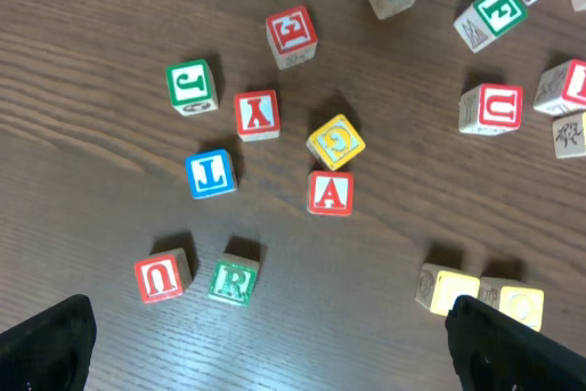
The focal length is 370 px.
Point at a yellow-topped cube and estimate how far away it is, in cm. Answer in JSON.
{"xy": [335, 144], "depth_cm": 26.1}
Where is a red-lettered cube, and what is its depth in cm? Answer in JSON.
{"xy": [257, 105], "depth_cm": 26.3}
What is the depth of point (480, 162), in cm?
28.8
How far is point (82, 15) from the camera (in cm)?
29.9
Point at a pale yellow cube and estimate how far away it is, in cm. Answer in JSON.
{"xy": [514, 299], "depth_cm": 25.5}
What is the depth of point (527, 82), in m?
0.289
